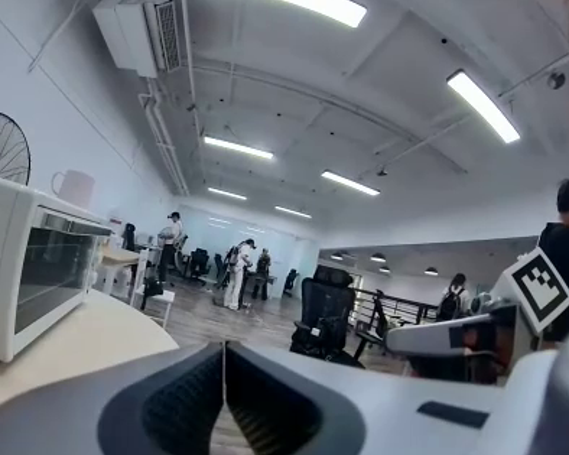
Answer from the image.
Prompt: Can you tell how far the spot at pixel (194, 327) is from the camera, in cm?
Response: 237.9 centimetres.

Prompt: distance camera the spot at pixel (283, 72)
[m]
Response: 2.550 metres.

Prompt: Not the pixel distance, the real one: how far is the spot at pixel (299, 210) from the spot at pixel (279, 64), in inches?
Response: 138.2 inches.

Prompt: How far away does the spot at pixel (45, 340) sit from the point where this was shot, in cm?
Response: 21.3 centimetres.

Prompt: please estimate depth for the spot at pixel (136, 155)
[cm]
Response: 316.9 centimetres.

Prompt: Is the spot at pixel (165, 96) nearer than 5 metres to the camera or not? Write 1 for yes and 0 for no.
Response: 1

